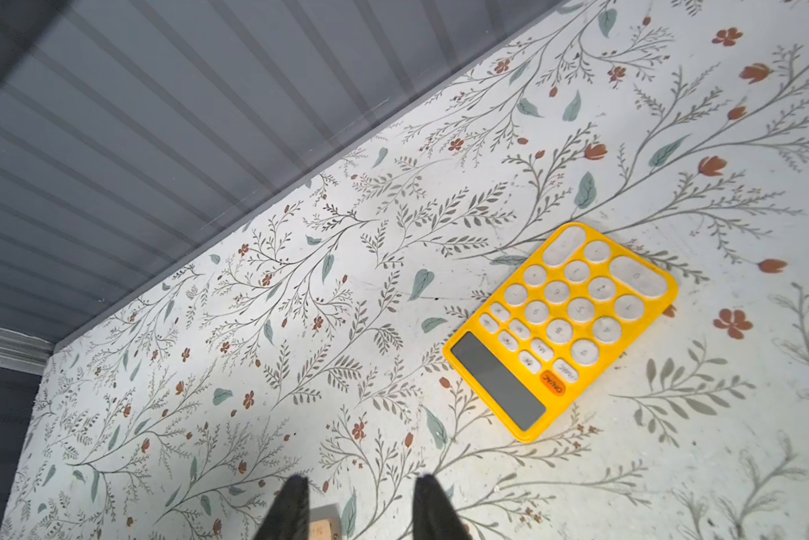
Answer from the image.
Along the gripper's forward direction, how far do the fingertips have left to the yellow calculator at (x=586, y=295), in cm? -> 17.1
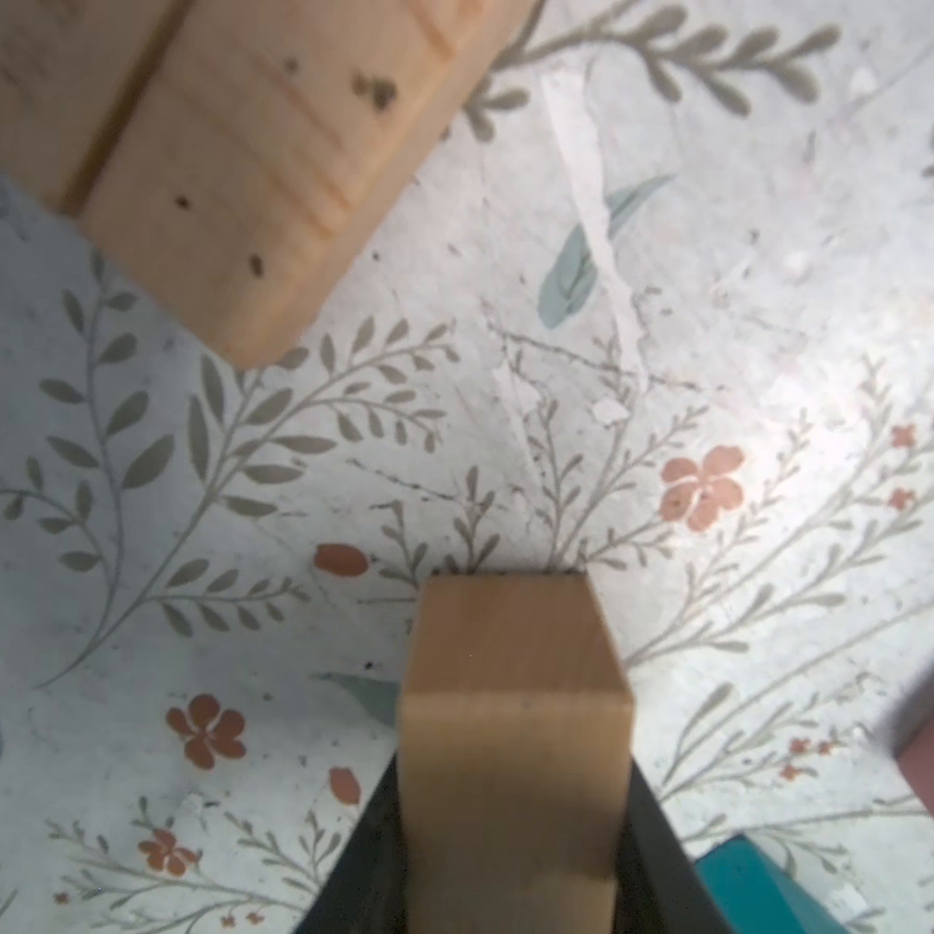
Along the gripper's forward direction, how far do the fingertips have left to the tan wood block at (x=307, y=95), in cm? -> 0.8
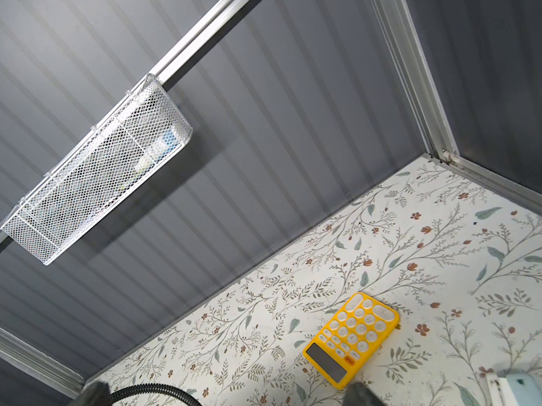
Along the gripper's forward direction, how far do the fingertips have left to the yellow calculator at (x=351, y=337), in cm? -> 26.5
